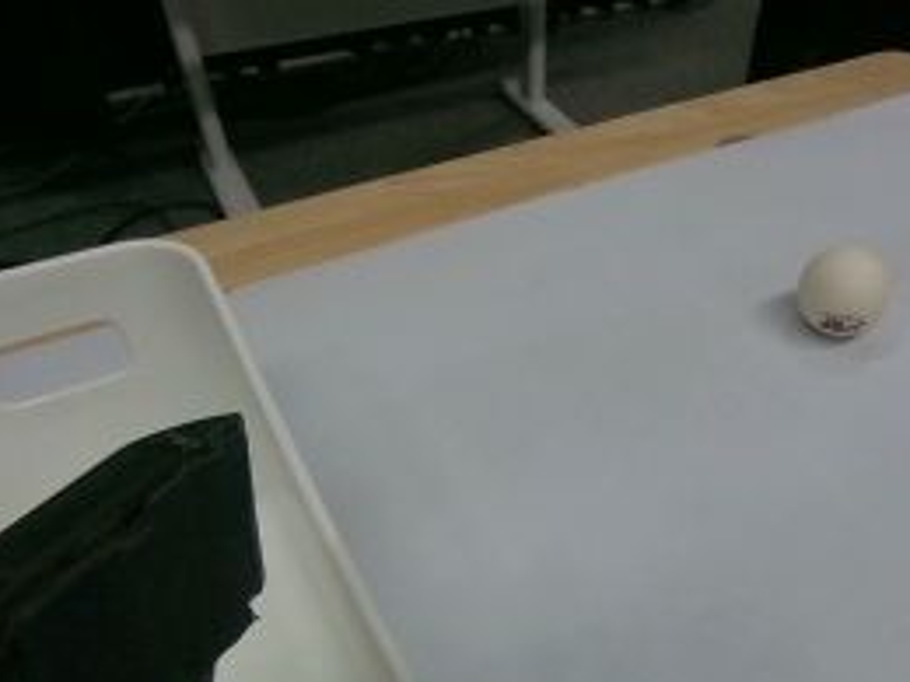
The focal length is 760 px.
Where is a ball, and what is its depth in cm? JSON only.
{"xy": [841, 288], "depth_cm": 32.9}
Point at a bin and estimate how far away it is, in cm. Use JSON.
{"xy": [82, 361], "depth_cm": 32.2}
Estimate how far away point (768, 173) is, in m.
0.46
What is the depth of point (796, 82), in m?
0.60
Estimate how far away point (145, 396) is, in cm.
25.1
